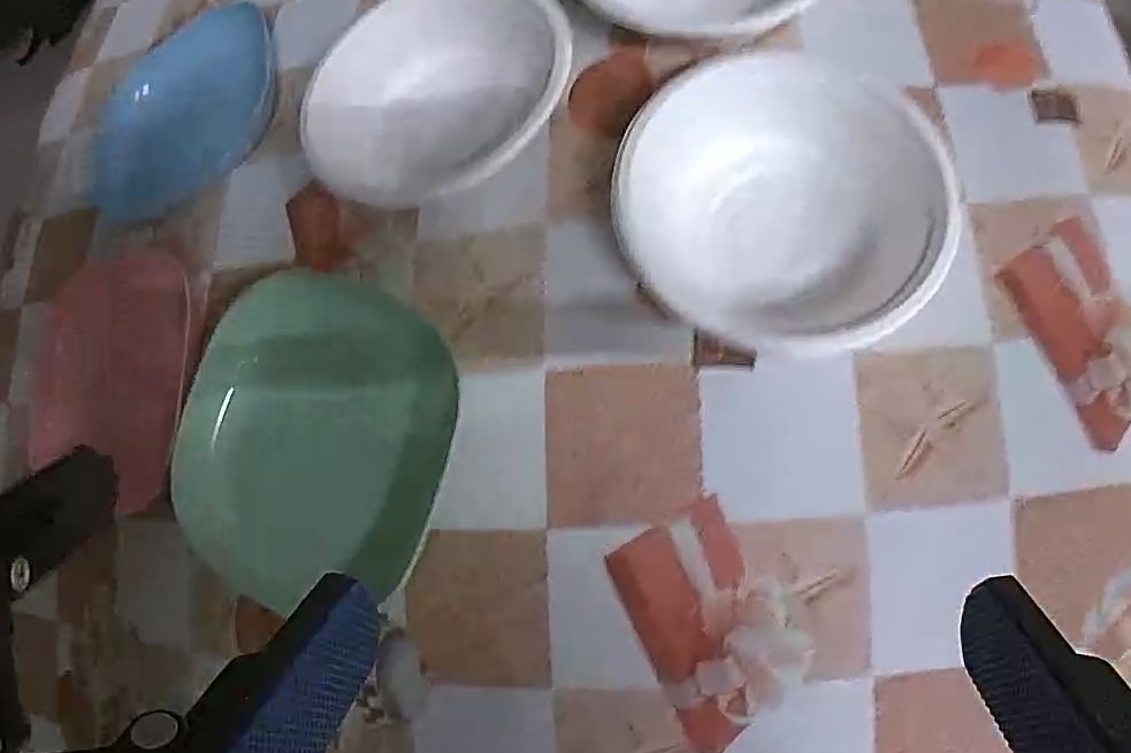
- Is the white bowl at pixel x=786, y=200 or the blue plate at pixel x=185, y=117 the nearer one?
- The white bowl.
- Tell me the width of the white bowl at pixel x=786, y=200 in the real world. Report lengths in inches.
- About 5.1 inches.
